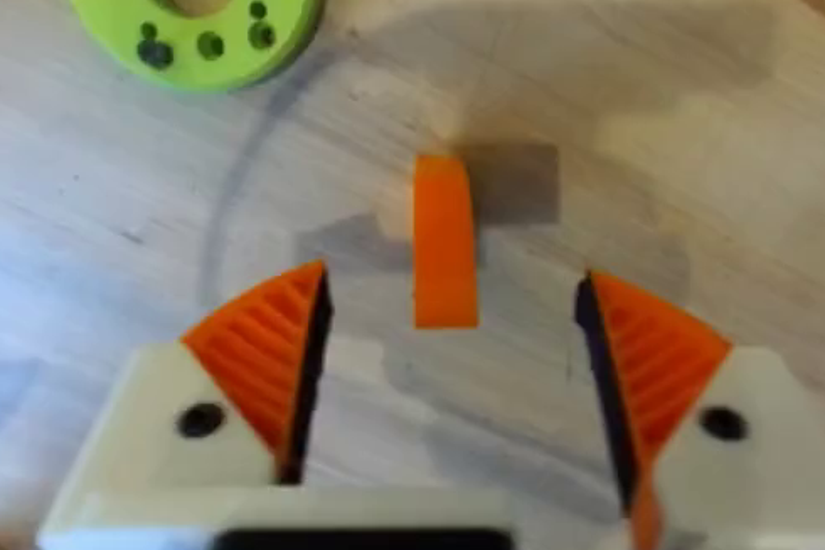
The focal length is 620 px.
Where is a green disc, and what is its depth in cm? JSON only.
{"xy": [194, 26], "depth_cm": 22.2}
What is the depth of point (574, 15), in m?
0.245
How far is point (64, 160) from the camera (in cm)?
25.3
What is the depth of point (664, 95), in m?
0.256
